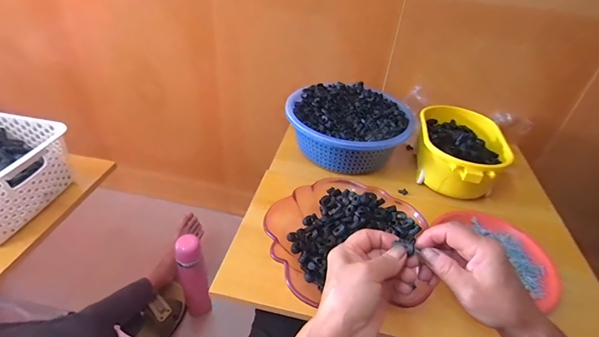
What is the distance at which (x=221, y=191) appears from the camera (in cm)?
112.7

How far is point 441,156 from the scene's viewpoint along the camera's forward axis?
0.61m

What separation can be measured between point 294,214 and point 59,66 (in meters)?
1.00

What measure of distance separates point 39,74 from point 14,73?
0.09 meters

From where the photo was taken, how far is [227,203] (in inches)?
45.25

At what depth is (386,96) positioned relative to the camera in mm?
767

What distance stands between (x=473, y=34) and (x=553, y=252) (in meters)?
0.57

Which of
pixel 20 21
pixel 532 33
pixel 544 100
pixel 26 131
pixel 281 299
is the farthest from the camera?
pixel 544 100

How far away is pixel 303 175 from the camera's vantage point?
70.2 cm

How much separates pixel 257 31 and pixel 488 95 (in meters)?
0.86

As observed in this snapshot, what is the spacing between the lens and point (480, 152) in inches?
24.85

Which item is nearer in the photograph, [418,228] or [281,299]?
[281,299]

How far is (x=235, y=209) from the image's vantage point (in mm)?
1148

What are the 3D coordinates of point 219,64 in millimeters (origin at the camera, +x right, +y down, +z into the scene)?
(-218, -285, 894)

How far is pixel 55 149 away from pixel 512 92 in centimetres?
129.3

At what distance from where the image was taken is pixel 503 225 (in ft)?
1.89

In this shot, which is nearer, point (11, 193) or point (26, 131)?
point (11, 193)

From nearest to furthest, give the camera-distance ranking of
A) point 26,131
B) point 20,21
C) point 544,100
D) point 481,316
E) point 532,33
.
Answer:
1. point 481,316
2. point 26,131
3. point 532,33
4. point 20,21
5. point 544,100

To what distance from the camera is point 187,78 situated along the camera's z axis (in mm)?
945

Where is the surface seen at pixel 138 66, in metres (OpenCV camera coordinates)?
(-0.479, -0.303, 0.975)

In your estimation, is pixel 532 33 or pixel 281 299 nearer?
pixel 281 299

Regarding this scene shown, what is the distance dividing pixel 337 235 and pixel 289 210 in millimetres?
89

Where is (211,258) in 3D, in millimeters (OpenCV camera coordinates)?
(-275, 281, 1021)
